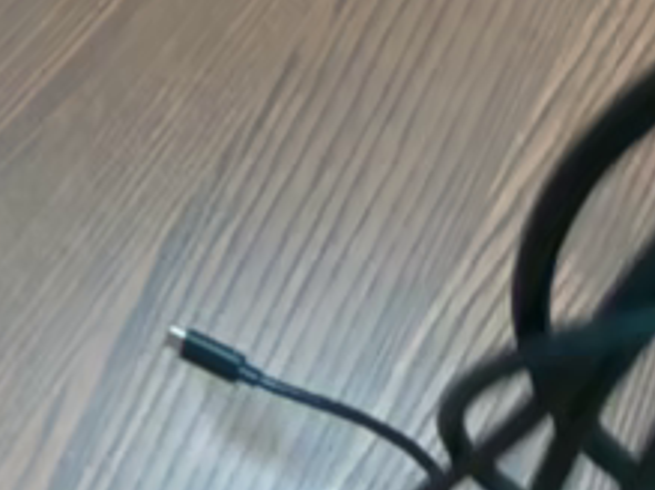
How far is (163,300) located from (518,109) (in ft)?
0.613

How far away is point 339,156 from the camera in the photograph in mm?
454

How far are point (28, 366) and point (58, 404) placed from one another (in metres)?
0.022

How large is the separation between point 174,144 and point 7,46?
10.2 centimetres

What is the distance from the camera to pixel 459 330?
417 millimetres

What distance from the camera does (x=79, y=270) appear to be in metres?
0.439

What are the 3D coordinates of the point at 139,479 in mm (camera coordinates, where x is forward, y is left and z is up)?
(401, 74, -94)

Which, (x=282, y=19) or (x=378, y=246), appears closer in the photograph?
(x=378, y=246)

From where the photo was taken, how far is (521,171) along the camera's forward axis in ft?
1.463

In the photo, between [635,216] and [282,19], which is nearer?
[635,216]

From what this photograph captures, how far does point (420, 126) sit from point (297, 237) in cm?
8.0

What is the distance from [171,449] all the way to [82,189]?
5.07 inches

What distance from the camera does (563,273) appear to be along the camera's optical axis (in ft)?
1.389

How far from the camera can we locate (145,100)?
47.3cm

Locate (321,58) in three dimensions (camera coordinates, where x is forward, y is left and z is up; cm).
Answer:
(47.7, 0.2, 9.1)

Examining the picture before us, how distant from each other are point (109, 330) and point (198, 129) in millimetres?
103

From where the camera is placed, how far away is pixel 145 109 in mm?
470

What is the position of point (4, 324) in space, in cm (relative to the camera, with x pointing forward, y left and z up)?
(43.1, 13.6, -3.4)

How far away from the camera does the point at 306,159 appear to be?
1.490ft

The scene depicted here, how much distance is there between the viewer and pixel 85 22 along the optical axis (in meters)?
0.492
